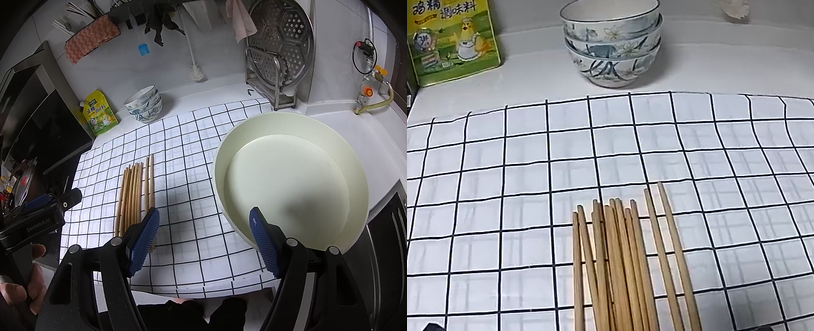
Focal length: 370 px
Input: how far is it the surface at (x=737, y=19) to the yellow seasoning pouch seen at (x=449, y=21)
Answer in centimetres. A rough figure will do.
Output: 43 cm
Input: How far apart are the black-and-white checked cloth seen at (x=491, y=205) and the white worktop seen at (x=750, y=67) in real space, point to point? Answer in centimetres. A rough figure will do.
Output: 42 cm
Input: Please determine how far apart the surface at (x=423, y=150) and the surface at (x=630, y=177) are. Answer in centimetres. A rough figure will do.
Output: 24 cm
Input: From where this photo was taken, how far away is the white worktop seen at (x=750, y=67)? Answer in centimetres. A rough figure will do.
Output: 52 cm
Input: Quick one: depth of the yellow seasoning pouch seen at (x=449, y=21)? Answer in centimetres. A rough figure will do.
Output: 45 cm
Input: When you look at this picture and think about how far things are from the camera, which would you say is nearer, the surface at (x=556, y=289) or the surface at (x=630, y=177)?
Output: The surface at (x=556, y=289)
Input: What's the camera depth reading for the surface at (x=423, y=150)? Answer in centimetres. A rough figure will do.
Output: 38 cm
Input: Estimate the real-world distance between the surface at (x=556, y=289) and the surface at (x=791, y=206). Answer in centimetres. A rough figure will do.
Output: 25 cm
